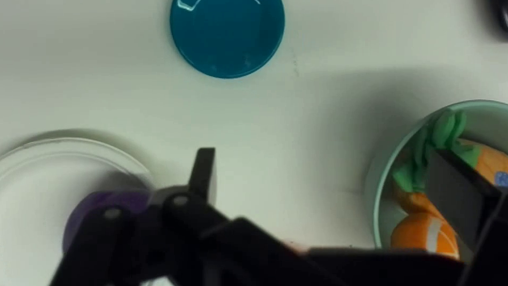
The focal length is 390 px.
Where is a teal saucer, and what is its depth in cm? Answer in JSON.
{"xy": [227, 20], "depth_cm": 34.4}
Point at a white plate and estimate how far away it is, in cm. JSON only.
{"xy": [8, 218], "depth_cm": 32.8}
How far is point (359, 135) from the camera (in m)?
0.373
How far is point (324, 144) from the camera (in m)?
0.369
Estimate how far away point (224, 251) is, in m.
0.088
